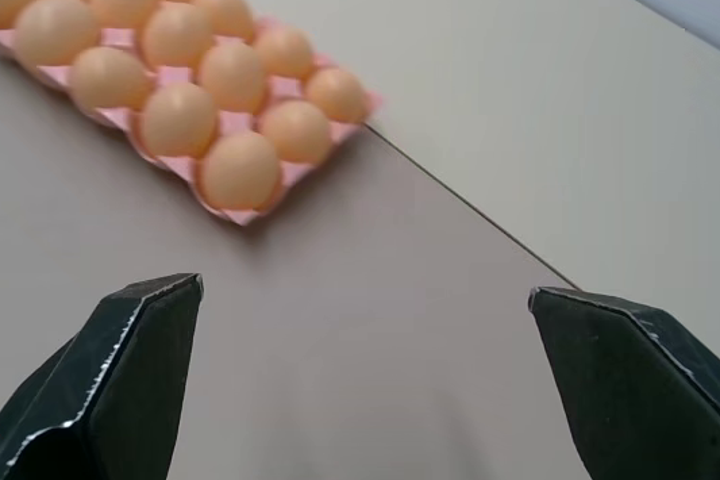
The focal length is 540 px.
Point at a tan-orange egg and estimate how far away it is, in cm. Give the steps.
Position in the image: (241, 171)
Endpoints: (201, 170), (280, 170)
Apparent span = 280 - 201 = 79 px
True span: about 4.1 cm
Distance from the camera = focal length * true span / apparent span = 540 * 4.1 / 79 = 28.0 cm
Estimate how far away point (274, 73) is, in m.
0.32
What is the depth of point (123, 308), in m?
0.07
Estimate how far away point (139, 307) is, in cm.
7.2
